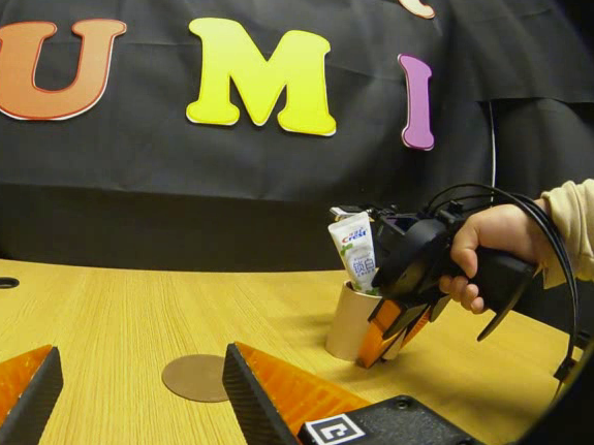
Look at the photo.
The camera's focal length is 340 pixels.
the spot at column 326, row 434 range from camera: 7.8 cm
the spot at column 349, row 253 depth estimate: 36.9 cm
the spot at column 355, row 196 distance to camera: 80.1 cm
